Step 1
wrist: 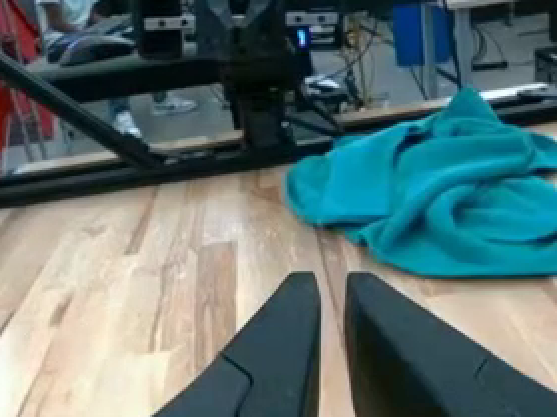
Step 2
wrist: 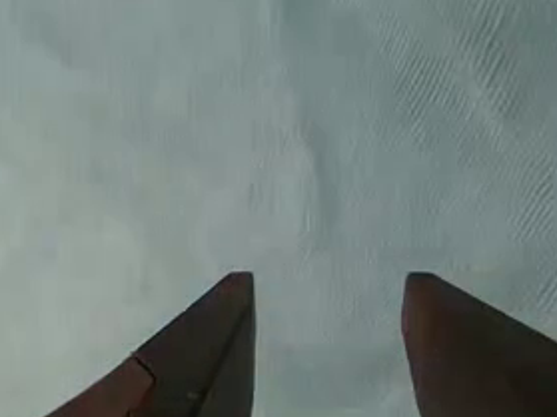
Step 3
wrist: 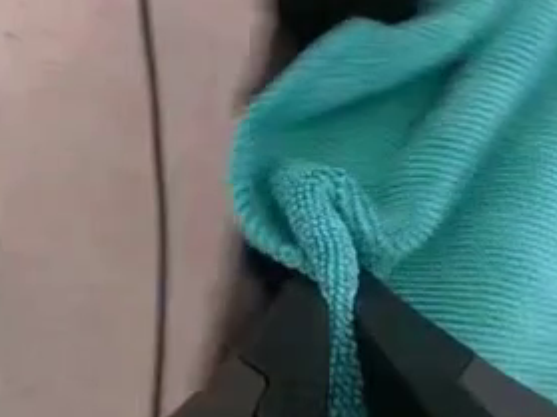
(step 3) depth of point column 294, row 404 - 63 mm
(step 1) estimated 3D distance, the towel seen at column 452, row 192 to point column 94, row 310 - 298 mm
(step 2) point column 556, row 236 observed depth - 136 mm
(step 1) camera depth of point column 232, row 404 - 63 mm
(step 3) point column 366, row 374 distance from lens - 82 mm
